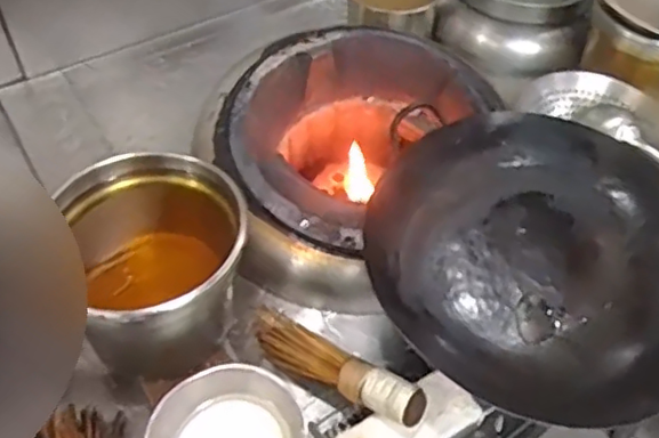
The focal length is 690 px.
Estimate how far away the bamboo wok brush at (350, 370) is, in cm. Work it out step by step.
Edge pixels: (253, 326), (423, 416)
Actual size across the line of sight ≈ 24.8 cm
Apparent size = √((423 − 253)² + (416 − 326)²) = 192 px
Depth = focal length × actual size ÷ apparent size = 690 × 24.8 ÷ 192 = 89.1 cm
